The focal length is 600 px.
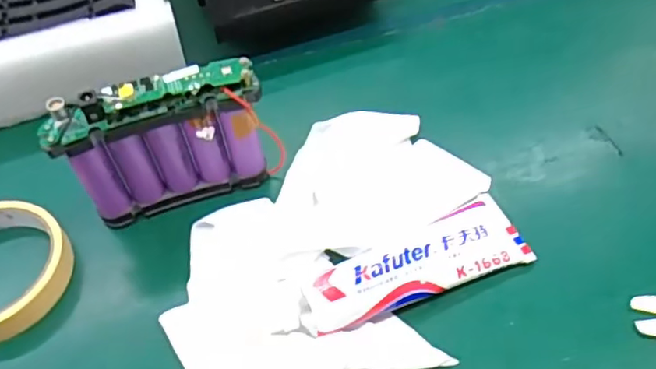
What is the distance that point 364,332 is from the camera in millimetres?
322

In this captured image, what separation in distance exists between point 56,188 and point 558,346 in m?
0.333

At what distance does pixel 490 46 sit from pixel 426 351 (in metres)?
0.260

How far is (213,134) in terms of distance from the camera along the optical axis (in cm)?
35.5

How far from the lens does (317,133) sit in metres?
0.403

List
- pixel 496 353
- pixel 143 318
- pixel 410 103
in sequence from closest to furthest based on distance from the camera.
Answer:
pixel 496 353 → pixel 143 318 → pixel 410 103

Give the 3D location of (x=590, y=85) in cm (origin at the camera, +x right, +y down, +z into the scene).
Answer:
(18.8, -7.1, 43.3)

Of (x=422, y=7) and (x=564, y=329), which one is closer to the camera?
(x=564, y=329)

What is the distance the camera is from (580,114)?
0.420m

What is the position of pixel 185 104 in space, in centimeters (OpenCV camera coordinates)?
(-7.9, -4.4, 33.2)

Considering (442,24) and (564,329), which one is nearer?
(564,329)

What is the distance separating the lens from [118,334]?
34.3 centimetres

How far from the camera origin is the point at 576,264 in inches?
13.47

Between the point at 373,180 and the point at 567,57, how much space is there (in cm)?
18.9

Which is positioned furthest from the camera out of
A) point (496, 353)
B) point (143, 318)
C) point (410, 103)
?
point (410, 103)

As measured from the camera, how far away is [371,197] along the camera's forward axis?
37.8 cm

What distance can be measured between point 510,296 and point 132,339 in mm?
214

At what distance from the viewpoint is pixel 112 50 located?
1.387 ft

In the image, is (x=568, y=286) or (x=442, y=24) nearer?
(x=568, y=286)

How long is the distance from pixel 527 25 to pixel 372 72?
0.129 meters

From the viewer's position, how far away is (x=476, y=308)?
0.331m

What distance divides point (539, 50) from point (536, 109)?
0.057 meters

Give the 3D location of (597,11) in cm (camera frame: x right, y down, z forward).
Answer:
(21.2, -13.7, 47.5)
